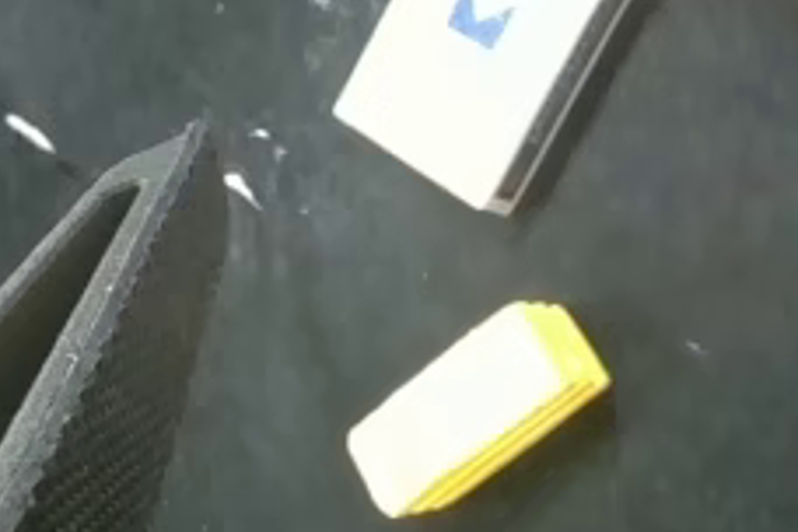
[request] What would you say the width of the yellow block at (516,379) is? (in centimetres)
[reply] 3.3 centimetres
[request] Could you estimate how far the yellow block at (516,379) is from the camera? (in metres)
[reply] 0.298 metres
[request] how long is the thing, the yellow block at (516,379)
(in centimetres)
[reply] 7.1 centimetres
